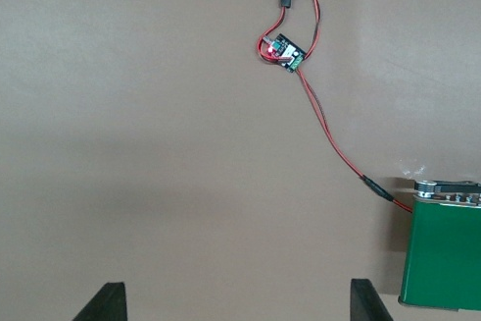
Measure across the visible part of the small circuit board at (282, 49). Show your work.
True size ≈ 5.1 cm
Edge pixels: (272, 41), (299, 64)
Apparent size = √((299 − 272)² + (64 − 41)²) = 35 px
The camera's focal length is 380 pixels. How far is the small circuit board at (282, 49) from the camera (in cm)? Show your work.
Depth = focal length × true size ÷ apparent size = 380 × 5.1 ÷ 35 = 55.4 cm
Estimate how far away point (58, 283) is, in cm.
60.8
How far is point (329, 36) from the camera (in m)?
0.556
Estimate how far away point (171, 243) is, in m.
0.599
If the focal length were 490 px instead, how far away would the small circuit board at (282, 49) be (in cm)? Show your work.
Depth = focal length × true size ÷ apparent size = 490 × 5.1 ÷ 35 = 71.4 cm
